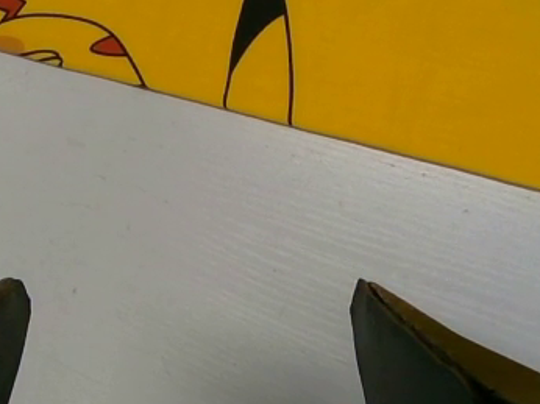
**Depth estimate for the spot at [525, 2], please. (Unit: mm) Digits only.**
262

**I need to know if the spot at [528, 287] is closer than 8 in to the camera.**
nope

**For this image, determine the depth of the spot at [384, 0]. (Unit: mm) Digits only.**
277

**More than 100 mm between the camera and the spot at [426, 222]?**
yep

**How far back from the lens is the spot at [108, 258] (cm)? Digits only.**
31.4

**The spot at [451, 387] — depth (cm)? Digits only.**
9.0

